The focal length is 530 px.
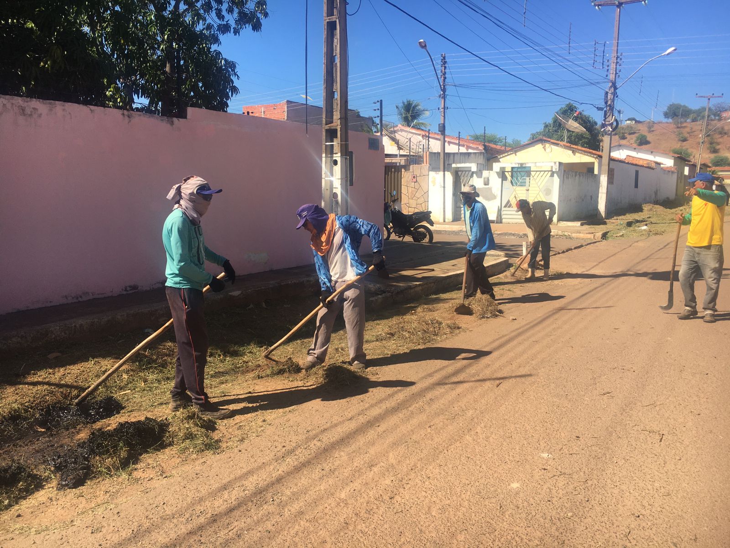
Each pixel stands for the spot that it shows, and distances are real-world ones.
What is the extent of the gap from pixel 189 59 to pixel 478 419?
1008 centimetres

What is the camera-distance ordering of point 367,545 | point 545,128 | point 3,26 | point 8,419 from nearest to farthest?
point 367,545
point 8,419
point 3,26
point 545,128

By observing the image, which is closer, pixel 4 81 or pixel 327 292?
pixel 327 292

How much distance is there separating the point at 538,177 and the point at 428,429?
20.5m

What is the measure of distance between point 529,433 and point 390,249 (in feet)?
32.8

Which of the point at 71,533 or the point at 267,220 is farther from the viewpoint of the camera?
the point at 267,220

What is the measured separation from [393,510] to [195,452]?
1.56 meters

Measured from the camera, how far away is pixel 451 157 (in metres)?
38.1

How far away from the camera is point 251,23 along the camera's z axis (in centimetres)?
1191

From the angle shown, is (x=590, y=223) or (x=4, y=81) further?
(x=590, y=223)

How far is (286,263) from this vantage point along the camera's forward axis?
32.2 feet

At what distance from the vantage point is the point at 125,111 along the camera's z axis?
7.06m

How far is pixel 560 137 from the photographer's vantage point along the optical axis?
45281mm

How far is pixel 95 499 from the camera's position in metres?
3.21

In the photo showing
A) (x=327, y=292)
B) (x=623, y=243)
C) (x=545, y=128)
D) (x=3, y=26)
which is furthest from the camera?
(x=545, y=128)

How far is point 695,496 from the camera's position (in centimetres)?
305

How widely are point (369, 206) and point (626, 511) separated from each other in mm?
9628

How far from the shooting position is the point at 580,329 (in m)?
6.87

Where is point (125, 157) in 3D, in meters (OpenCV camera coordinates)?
(-3.23, -1.56, 7.16)

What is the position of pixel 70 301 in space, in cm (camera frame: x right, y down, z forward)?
(-374, 34, 675)

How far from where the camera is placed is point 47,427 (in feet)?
14.1

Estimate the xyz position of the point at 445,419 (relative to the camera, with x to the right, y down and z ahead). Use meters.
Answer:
(0.63, 1.14, 4.17)

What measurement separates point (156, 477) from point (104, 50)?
8.66 metres
